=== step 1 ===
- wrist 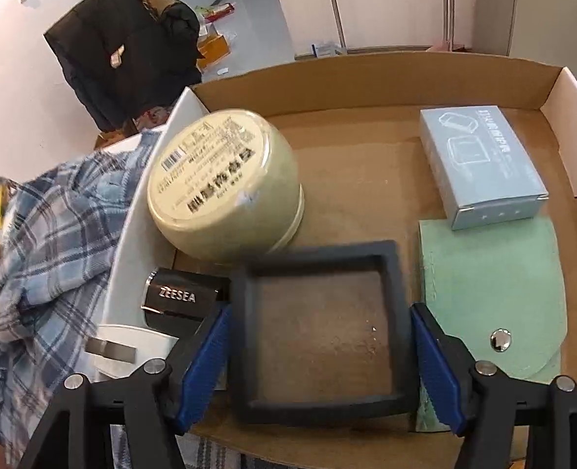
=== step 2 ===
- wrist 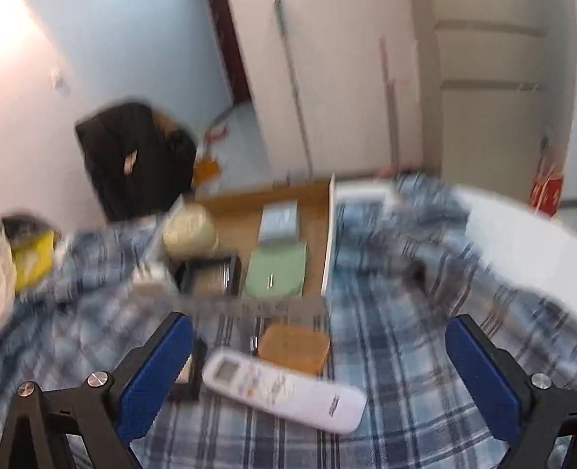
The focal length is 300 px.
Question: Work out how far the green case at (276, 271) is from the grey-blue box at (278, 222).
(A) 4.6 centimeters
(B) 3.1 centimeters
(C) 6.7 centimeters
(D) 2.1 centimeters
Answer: C

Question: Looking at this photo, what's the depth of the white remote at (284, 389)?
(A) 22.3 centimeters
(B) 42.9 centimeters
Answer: A

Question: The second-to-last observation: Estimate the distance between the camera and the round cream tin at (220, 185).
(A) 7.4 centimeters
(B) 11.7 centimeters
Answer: B

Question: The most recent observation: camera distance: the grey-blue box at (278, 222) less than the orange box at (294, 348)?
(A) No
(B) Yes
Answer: A

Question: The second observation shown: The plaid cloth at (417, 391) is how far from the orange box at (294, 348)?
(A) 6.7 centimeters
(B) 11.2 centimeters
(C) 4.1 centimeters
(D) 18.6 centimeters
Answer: B

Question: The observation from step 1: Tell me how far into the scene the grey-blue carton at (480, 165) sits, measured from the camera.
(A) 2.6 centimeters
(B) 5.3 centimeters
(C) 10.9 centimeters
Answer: C

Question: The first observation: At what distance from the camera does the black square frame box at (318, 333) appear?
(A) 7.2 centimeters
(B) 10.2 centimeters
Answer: B

